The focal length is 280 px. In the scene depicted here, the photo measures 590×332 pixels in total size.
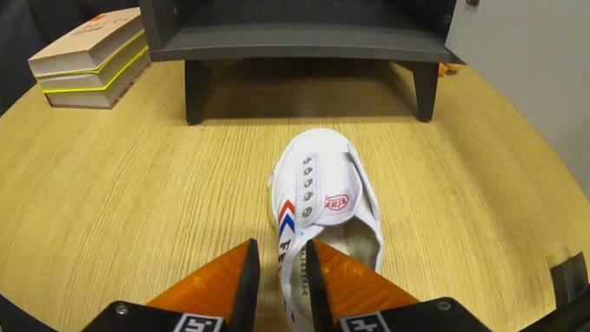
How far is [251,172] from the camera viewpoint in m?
0.29

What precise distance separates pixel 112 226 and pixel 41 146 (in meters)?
0.24

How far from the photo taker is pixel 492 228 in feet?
0.78

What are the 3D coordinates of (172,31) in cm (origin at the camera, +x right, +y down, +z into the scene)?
(-13.4, -16.4, 25.5)

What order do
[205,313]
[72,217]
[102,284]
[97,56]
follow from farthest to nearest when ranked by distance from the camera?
1. [97,56]
2. [72,217]
3. [102,284]
4. [205,313]

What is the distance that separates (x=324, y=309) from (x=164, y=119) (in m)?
0.35

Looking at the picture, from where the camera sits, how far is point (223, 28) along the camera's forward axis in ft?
0.91

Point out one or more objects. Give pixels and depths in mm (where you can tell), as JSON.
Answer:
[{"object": "white shoe", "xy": [321, 196]}, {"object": "wooden table", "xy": [88, 196], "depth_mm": 262}, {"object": "stacked books", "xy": [91, 61], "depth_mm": 305}, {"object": "open shoe cabinet", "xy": [299, 27], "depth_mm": 281}]

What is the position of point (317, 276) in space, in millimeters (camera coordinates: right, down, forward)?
(10, 55, 115)

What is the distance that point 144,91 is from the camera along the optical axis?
40.6 cm

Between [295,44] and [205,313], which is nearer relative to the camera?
[205,313]

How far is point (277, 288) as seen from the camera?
0.696ft

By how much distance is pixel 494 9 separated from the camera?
6.85 inches

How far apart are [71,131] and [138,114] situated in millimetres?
124

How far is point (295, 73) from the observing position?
436mm

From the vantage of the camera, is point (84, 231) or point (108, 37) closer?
point (84, 231)

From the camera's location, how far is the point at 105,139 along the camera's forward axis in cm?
32.7

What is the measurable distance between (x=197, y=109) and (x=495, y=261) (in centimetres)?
39.2
